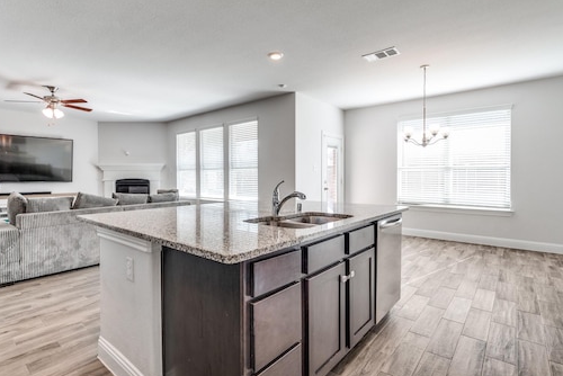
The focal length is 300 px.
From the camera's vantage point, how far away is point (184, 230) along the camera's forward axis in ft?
5.11

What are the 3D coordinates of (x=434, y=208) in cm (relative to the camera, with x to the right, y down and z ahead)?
(282, 38, 593)

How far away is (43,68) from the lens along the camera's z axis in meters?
3.75

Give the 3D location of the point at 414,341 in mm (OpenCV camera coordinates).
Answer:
(975, 1138, 2364)

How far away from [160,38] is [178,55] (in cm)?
46

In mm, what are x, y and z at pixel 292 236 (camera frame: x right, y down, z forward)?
(43, 229, 1438)

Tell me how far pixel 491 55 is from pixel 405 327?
3385mm

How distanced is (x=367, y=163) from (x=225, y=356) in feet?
19.3

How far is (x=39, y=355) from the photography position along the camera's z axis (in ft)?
6.47

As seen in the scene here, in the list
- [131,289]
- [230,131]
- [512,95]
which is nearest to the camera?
[131,289]

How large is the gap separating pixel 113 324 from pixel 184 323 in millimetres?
746

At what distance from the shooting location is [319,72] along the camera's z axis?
14.1 ft

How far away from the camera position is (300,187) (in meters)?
5.46

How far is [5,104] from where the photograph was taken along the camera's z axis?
18.9 feet

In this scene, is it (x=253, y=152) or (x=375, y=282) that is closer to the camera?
(x=375, y=282)

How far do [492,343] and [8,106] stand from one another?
8686 millimetres

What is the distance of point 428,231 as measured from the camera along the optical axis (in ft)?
19.7

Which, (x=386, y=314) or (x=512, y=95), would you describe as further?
(x=512, y=95)

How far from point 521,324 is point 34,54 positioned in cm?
561

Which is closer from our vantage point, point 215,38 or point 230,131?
point 215,38

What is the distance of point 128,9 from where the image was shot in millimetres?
2502

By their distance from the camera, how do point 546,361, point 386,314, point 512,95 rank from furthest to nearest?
point 512,95 → point 386,314 → point 546,361

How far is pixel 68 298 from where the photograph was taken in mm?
2851
